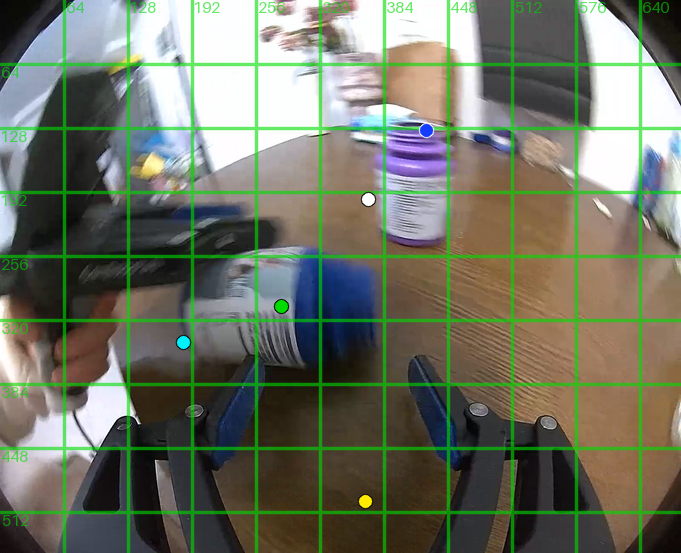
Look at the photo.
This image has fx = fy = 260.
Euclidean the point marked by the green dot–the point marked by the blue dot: 6.2 inches
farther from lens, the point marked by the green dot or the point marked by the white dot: The point marked by the white dot
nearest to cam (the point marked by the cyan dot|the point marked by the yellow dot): The point marked by the yellow dot
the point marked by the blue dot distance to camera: 6.2 inches
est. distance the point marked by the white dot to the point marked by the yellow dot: 11.4 inches
